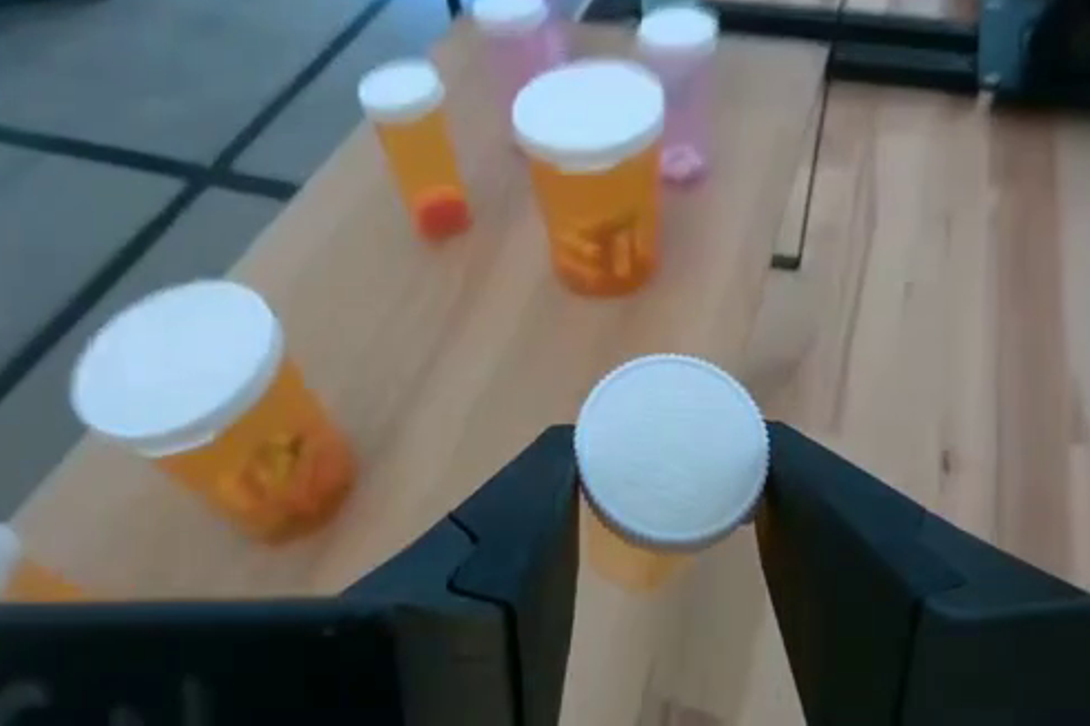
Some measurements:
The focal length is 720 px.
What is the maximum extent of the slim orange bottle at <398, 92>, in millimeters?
approximately 65 millimeters
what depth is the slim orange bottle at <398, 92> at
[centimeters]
approximately 23.6 centimeters
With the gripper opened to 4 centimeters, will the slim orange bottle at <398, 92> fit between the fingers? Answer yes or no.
yes
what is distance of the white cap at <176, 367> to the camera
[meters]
approximately 0.164 meters
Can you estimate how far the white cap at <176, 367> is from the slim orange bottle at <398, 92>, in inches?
approximately 4.6 inches
